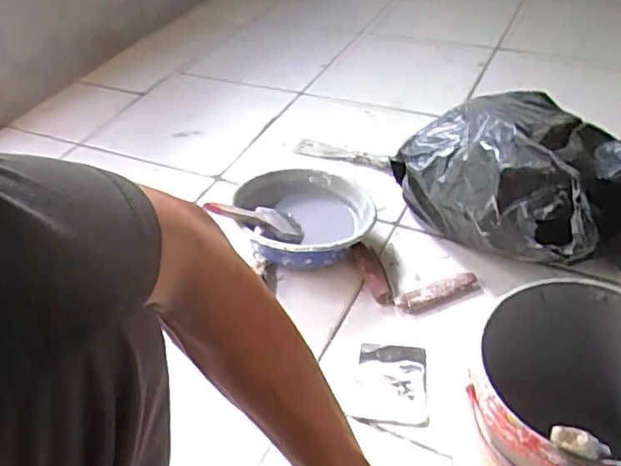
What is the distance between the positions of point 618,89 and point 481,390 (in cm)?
107.0

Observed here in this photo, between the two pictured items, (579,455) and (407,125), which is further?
(407,125)

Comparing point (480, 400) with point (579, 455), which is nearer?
point (579, 455)

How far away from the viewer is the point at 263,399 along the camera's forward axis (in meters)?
0.356

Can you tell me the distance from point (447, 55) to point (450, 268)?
2.053 feet

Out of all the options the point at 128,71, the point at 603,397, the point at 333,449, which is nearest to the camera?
the point at 333,449

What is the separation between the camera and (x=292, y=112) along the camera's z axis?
1.082 m

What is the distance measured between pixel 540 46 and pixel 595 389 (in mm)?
967

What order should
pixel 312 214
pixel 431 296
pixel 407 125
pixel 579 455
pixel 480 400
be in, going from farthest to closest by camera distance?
1. pixel 407 125
2. pixel 312 214
3. pixel 431 296
4. pixel 480 400
5. pixel 579 455

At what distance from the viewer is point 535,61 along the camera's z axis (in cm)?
128.9

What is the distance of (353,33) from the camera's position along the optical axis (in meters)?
1.393

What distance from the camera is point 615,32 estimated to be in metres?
1.331

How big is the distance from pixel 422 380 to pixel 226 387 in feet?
1.246

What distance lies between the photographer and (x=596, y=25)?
1354 mm

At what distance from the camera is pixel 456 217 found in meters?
0.777

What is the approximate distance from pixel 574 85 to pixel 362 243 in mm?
750

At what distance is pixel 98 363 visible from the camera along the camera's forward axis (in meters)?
0.268

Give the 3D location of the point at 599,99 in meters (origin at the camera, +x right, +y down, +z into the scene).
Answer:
(0.620, -0.288, 1.295)

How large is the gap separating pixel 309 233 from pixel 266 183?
100 millimetres

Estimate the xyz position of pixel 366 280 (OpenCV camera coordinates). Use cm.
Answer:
(7.3, 6.2, 79.2)

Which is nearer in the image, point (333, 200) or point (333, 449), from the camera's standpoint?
point (333, 449)

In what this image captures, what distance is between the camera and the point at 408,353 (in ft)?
2.361

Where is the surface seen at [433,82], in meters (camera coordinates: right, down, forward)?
(0.250, -0.307, 1.218)
